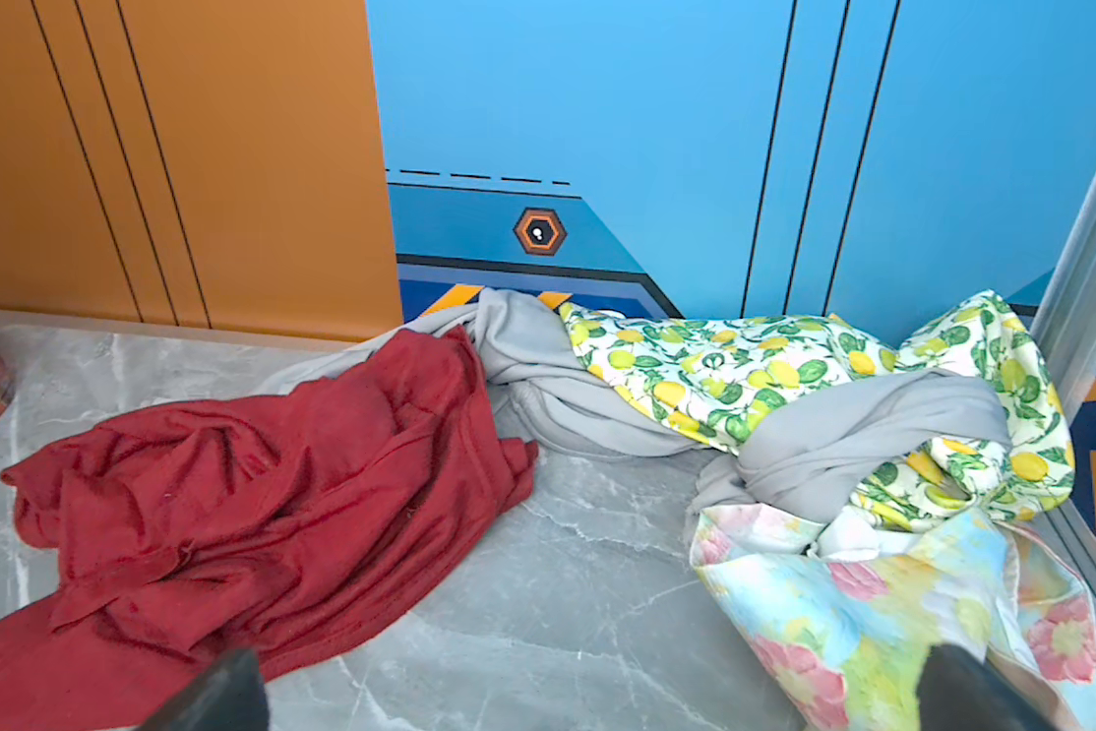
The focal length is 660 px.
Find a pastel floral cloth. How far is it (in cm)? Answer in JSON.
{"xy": [839, 607], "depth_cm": 29.4}
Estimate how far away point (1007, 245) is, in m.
0.558
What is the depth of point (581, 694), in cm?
37.1
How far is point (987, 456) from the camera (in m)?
0.394
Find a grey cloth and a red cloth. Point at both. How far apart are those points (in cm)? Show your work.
Grey cloth: pixel (865, 423), depth ≈ 42.1 cm
Red cloth: pixel (262, 521), depth ≈ 38.8 cm
Offset in the image plane ≈ 37.0 cm
Depth offset = 42.1 − 38.8 = 3.3 cm
Total distance = √(offset in the image plane² + depth offset²) = √(37.0² + 3.3²) = 37.1 cm
